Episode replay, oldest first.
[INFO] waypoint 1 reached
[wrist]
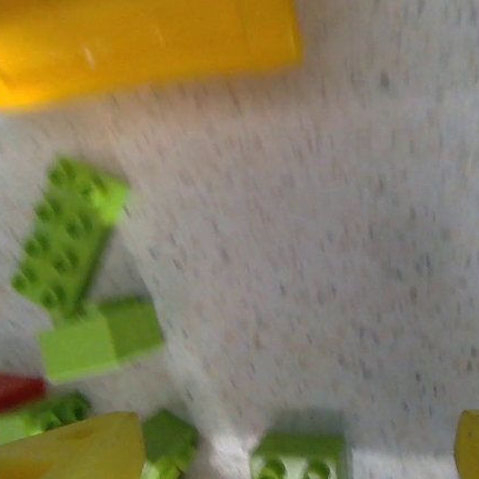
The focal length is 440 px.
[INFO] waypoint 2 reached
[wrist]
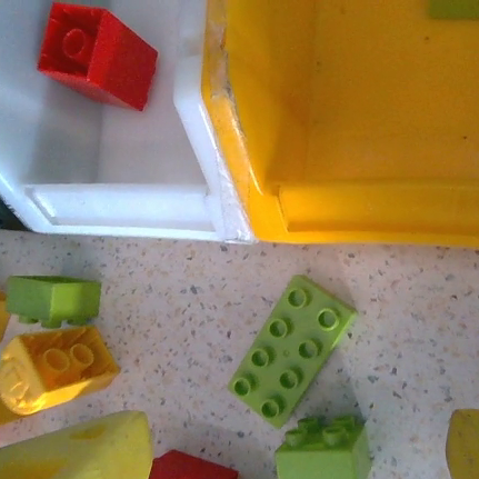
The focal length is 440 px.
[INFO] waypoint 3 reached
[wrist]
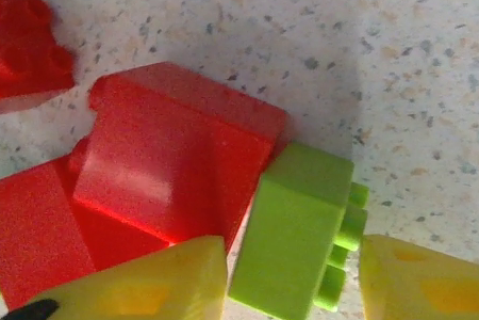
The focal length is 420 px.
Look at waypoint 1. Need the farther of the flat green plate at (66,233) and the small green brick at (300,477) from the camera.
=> The flat green plate.
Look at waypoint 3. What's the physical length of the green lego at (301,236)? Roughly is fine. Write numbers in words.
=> Four centimetres.
